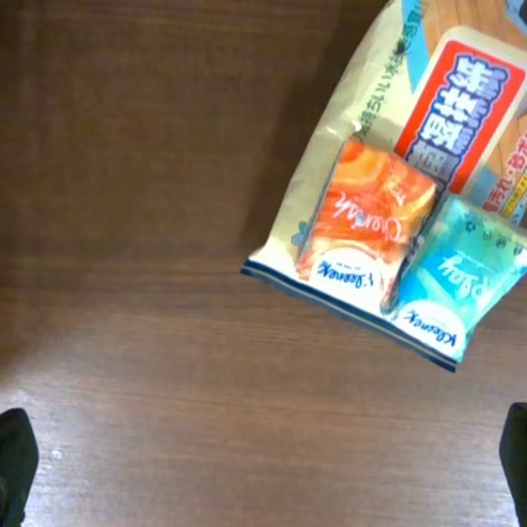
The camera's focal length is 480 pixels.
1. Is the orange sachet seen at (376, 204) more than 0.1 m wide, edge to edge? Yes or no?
No
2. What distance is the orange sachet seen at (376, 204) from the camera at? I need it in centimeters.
Roughly 24.1 cm from the viewpoint.
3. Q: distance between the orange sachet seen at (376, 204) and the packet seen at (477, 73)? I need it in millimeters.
Just about 84 mm.
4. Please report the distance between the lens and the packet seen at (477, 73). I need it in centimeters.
It's 24.1 cm away.
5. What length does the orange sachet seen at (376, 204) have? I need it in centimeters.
I make the orange sachet seen at (376, 204) about 7.7 cm.
